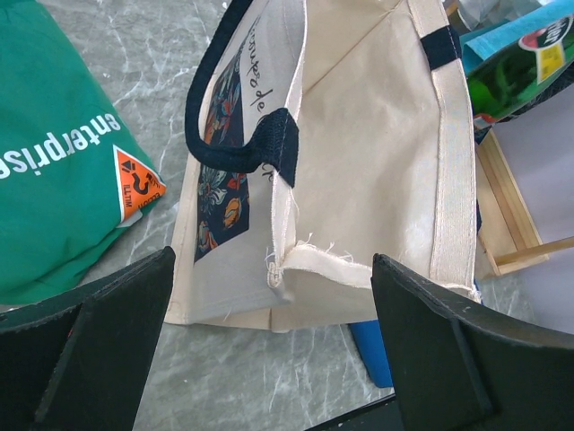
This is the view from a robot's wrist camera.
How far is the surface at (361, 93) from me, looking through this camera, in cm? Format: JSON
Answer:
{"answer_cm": 39.8}
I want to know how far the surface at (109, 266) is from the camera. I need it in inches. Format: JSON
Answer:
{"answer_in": 13.5}
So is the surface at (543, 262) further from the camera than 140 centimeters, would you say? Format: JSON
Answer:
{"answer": false}
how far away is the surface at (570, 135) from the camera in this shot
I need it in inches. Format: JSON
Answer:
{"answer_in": 27.4}
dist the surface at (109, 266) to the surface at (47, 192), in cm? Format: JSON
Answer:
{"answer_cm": 8.8}
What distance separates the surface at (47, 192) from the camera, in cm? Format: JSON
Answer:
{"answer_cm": 29.8}
